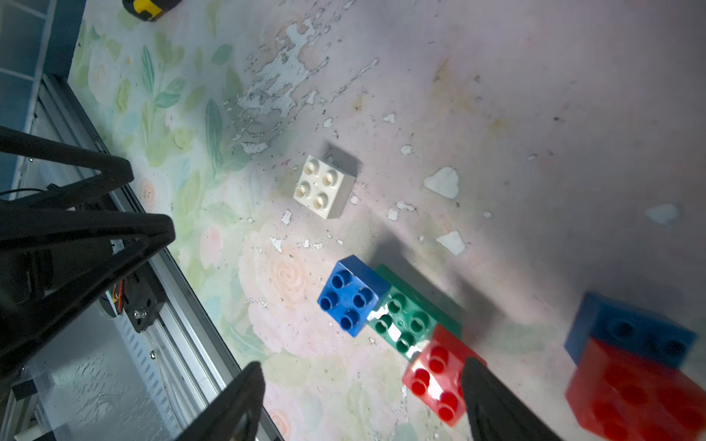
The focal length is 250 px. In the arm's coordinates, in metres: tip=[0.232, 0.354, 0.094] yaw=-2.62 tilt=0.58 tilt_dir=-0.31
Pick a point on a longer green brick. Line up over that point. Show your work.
Longer green brick: at (408, 321)
Where the gripper would land: (396, 312)
Offset right in the image ≈ 0.007 m
Offset up in the image ≈ -0.004 m
Image right, in the arm's axes = (cos(yaw), sin(yaw)) = (cos(-2.62), sin(-2.62)) = (-0.867, -0.498)
Image up, in the arm's axes = (-sin(yaw), cos(yaw)) = (0.498, -0.867)
Move = offset right * image right + offset up * image up = 0.007 * (-0.867, -0.498) + (-0.004) * (0.498, -0.867) = (-0.008, 0.000) m
Goal = tip + move = (0.232, 0.354) + (-0.008, 0.000) = (0.224, 0.354) m
Length of the move = sqrt((-0.008)^2 + 0.000^2) = 0.008 m
Lined up before moving (within 0.02 m)? 0.008 < 0.02, so yes
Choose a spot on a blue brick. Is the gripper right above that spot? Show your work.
Blue brick: at (350, 294)
Where the gripper would land: (396, 312)
Offset right in the image ≈ -0.024 m
Offset up in the image ≈ 0.011 m
Image right, in the arm's axes = (cos(yaw), sin(yaw)) = (cos(-2.62), sin(-2.62)) = (-0.867, -0.498)
Image up, in the arm's axes = (-sin(yaw), cos(yaw)) = (0.498, -0.867)
Move = offset right * image right + offset up * image up = -0.024 * (-0.867, -0.498) + 0.011 * (0.498, -0.867) = (0.026, 0.002) m
Goal = tip + move = (0.232, 0.354) + (0.026, 0.002) = (0.258, 0.356) m
Length of the move = sqrt(0.026^2 + 0.002^2) = 0.026 m
Lined up (within 0.02 m)? 0.026 >= 0.02, so no
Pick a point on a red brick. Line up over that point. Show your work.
Red brick: at (435, 382)
Where the gripper would land: (396, 312)
Offset right in the image ≈ 0.024 m
Offset up in the image ≈ -0.026 m
Image right, in the arm's axes = (cos(yaw), sin(yaw)) = (cos(-2.62), sin(-2.62)) = (-0.867, -0.498)
Image up, in the arm's axes = (-sin(yaw), cos(yaw)) = (0.498, -0.867)
Move = offset right * image right + offset up * image up = 0.024 * (-0.867, -0.498) + (-0.026) * (0.498, -0.867) = (-0.034, 0.011) m
Goal = tip + move = (0.232, 0.354) + (-0.034, 0.011) = (0.198, 0.365) m
Length of the move = sqrt((-0.034)^2 + 0.011^2) = 0.036 m
Lined up before moving (within 0.02 m)? 0.036 >= 0.02, so no
